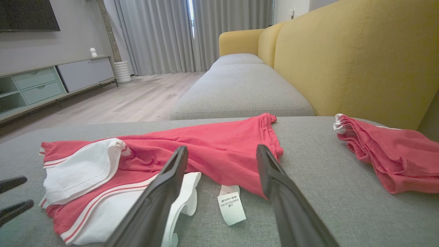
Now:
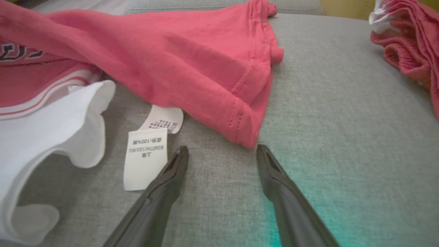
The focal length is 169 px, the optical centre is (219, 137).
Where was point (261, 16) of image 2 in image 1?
[267, 125]
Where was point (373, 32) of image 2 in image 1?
[338, 133]
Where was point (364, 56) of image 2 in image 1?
[335, 148]
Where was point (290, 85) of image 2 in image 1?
[289, 170]
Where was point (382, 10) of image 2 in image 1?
[339, 122]
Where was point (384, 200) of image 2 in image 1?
[347, 233]
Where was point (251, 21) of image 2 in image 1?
[262, 129]
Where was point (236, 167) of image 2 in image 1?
[264, 216]
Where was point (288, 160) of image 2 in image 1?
hidden
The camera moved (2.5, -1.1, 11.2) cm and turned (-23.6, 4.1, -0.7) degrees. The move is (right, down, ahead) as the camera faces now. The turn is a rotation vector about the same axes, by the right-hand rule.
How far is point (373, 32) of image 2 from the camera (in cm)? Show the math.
Match in image 1: (338, 133)
Lens distortion: too large to triangulate
Depth by eye: about 17.3 cm
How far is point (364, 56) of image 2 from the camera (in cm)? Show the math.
Match in image 1: (335, 148)
Lens distortion: too large to triangulate
Depth by eye: about 17.1 cm
